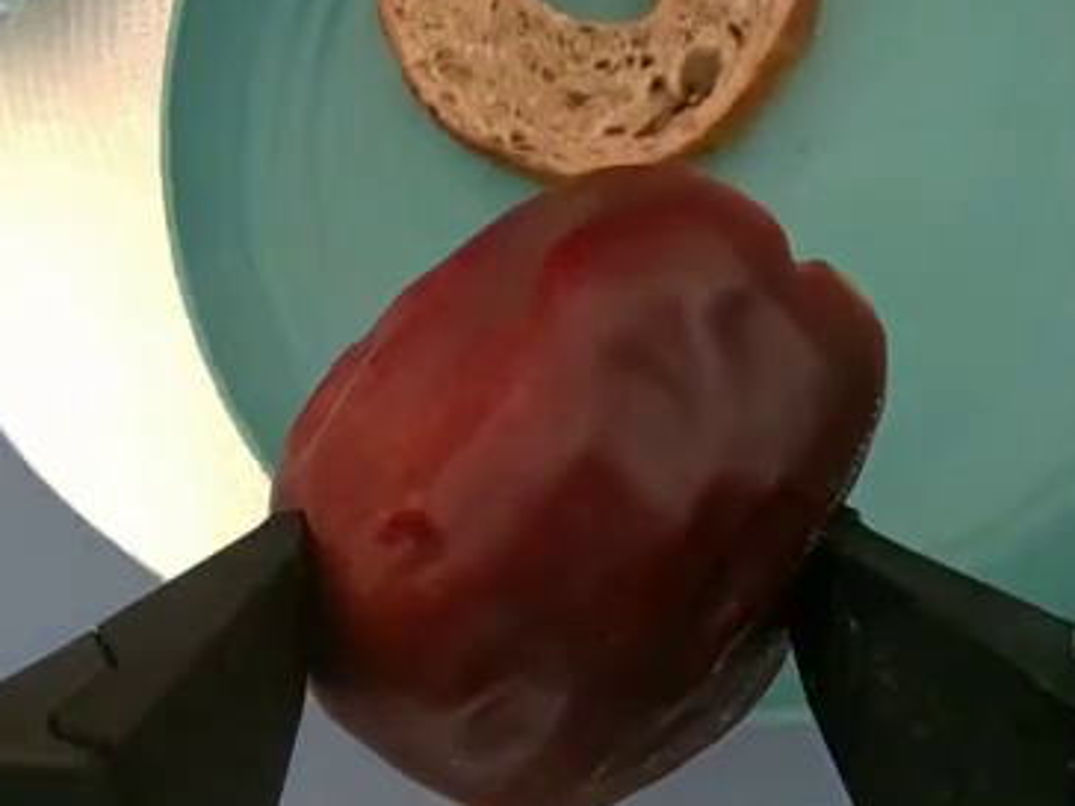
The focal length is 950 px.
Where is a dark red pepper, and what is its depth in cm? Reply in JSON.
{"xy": [583, 485], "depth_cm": 8.9}
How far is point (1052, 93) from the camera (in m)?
0.205
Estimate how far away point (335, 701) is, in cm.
10.3
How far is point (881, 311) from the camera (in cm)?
22.2
